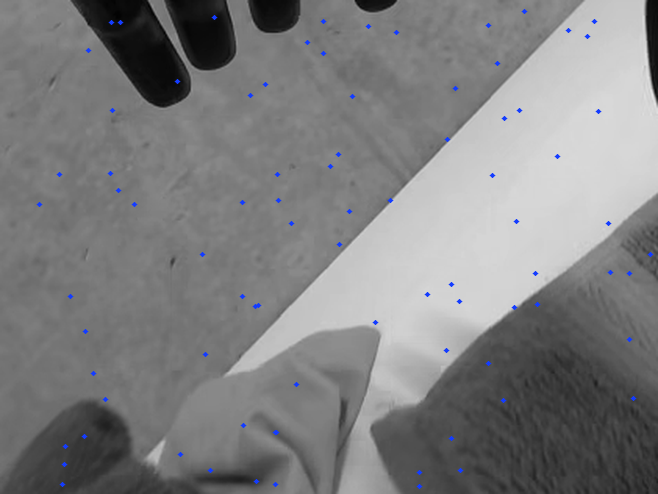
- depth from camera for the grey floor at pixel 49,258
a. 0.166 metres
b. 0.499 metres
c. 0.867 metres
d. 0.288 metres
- b
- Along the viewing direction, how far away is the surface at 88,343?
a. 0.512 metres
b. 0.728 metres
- a
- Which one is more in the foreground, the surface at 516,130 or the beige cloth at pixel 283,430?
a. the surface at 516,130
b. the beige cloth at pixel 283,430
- b
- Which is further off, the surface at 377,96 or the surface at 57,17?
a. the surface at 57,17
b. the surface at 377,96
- b
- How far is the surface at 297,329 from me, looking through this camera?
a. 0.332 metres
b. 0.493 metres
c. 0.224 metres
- b
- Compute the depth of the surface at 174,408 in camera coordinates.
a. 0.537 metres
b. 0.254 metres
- a
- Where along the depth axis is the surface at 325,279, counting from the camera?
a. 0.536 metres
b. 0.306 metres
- a
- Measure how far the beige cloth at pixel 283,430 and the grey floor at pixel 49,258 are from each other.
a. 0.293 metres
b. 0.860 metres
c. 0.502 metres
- a
